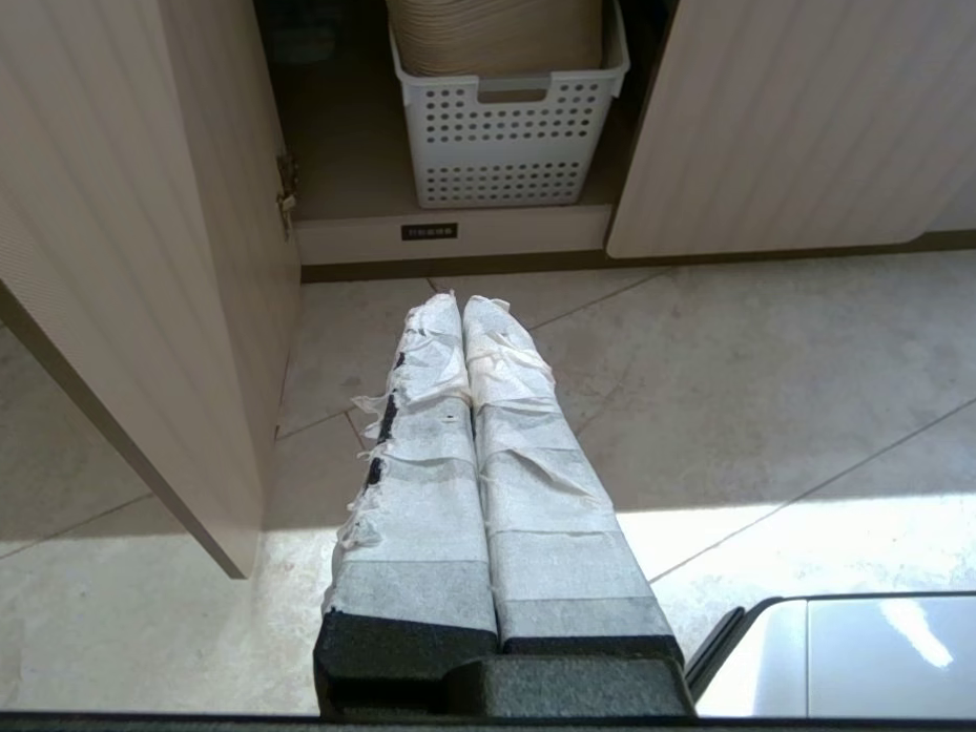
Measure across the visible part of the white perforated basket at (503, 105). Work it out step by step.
Physical span ≈ 24.3 cm
Opposite edges: (407, 122), (621, 85)
Span in the image = √((621 - 407)² + (122 - 85)²) = 217 px
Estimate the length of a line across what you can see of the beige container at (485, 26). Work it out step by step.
Physical span ≈ 23.3 cm
Opposite edges: (392, 26), (601, 26)
Span in the image = 601 - 392 = 209 px
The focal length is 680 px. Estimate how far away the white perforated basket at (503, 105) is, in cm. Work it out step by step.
Depth = focal length · physical span / span in the image = 680 · 24.3 / 217 = 76.1 cm
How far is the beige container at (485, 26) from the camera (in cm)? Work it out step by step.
Depth = focal length · physical span / span in the image = 680 · 23.3 / 209 = 75.8 cm
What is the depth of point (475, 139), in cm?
82.0
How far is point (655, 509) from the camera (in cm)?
75.4
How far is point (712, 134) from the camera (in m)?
0.735
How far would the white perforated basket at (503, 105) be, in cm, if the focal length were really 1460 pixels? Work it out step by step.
Depth = focal length · physical span / span in the image = 1460 · 24.3 / 217 = 163.5 cm
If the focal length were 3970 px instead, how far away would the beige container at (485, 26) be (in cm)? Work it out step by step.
Depth = focal length · physical span / span in the image = 3970 · 23.3 / 209 = 442.6 cm
